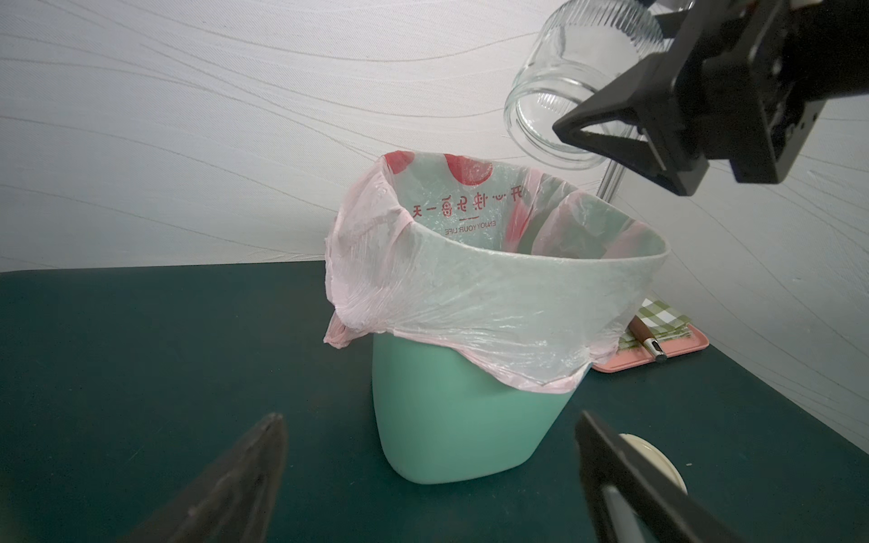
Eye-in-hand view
Would you need to slide right to line up with the bagged mint-green bin seen at 460,426? (Y/N)
Y
Robot, how far forward along the tool axis is the bagged mint-green bin seen at 460,426 from your fingertips?
10cm
